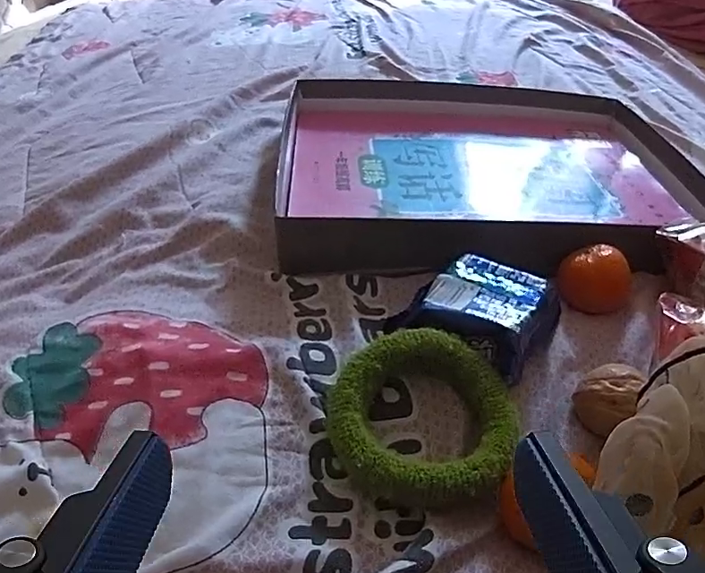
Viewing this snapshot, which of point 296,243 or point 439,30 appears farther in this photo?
point 439,30

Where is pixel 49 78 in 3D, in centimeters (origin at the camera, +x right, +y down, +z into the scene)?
(-33.8, -23.4, 52.0)

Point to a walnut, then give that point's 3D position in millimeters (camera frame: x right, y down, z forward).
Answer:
[607, 394], at (106, 44, 208)

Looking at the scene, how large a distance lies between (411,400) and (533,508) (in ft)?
0.417

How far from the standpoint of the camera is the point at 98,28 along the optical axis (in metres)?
0.654

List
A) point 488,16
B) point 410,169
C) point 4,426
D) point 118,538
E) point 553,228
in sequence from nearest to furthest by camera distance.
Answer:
point 118,538 → point 4,426 → point 553,228 → point 410,169 → point 488,16

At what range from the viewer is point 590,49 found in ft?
2.125

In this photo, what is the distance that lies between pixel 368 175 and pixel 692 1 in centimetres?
82.4

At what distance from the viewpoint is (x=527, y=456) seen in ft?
0.358

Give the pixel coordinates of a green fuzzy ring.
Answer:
[422,418]

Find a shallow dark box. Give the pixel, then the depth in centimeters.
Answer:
[346,252], 28.5 centimeters

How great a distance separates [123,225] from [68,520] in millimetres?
273

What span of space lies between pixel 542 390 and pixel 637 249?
11.9cm

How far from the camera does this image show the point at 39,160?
0.381 metres

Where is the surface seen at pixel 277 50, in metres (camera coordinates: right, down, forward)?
(-0.083, -0.264, 0.577)

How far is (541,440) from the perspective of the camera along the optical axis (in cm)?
10.7

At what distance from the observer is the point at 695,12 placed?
2.477ft

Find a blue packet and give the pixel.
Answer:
(486, 302)

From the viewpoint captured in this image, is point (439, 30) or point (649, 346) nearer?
point (649, 346)

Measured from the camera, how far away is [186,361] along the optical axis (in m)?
0.232

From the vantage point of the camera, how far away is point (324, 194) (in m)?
0.351
